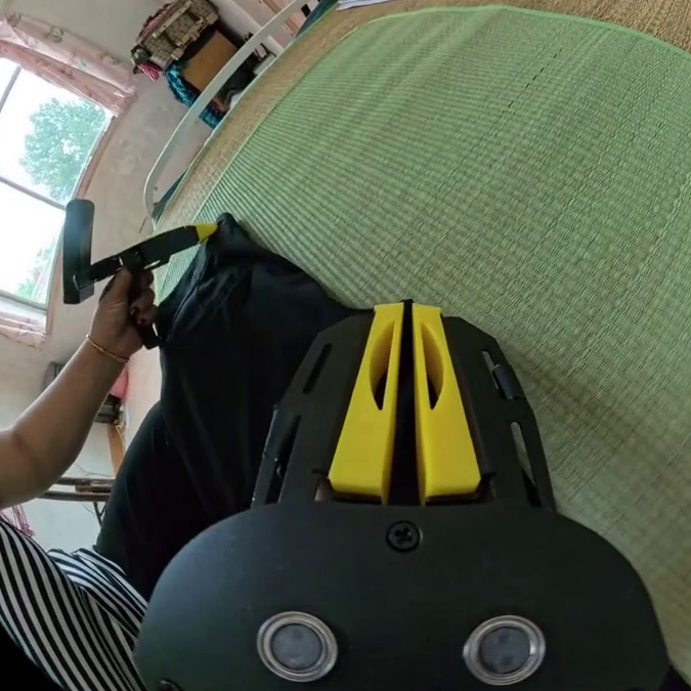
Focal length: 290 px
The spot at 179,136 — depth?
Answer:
60.9cm
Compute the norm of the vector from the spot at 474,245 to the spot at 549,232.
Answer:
5.4cm
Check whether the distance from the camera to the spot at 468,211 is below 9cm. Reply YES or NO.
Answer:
NO
